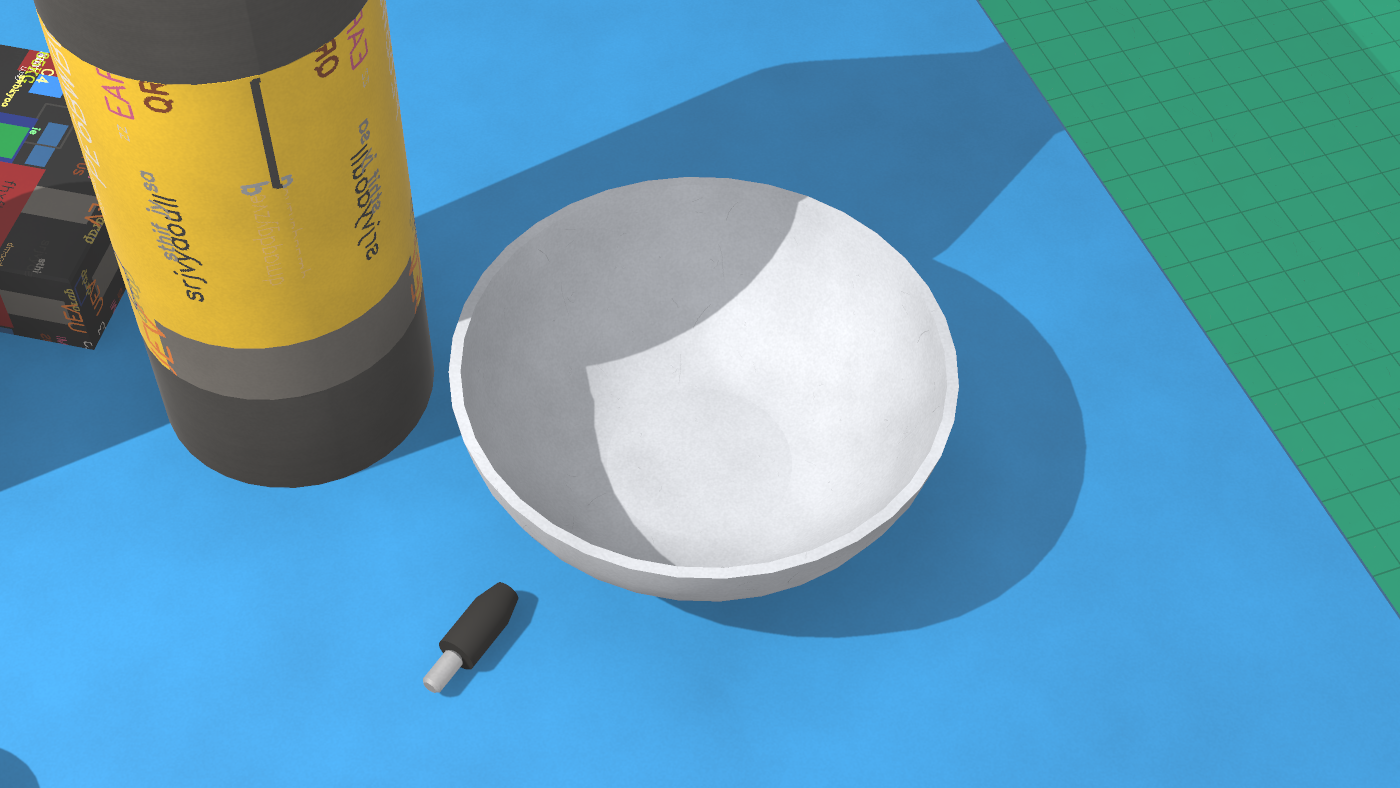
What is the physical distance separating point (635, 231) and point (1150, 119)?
1.423m

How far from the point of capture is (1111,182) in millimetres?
1812

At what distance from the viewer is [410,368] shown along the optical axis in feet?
1.701

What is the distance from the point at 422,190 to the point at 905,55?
6.59 inches

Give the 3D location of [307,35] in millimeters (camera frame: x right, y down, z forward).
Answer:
(-83, -76, 407)

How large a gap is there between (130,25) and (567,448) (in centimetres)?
18.1

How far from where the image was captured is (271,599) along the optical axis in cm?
50.2

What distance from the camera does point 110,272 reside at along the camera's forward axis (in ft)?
1.805

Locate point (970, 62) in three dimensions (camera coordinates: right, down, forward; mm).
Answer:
(90, -110, 633)

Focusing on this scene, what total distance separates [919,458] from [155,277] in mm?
195

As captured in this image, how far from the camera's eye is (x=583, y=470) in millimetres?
523

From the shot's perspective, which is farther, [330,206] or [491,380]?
[491,380]

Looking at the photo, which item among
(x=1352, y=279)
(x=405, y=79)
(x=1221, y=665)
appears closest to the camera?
(x=1221, y=665)

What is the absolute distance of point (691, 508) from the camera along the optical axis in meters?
0.518

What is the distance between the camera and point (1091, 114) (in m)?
1.867

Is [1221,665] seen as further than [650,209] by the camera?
No

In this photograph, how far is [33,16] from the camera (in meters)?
0.634
